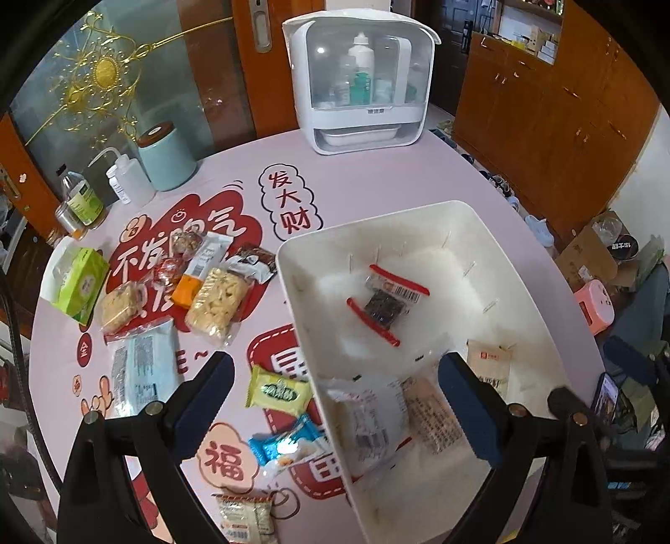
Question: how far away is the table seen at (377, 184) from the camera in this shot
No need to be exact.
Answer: 431 millimeters

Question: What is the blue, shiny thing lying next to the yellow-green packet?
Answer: It is a small wrapped snack packet.

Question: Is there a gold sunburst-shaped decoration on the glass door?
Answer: Yes, a gold sunburst-shaped decoration is on the glass.

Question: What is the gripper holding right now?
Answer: Nothing, its jaws are open.

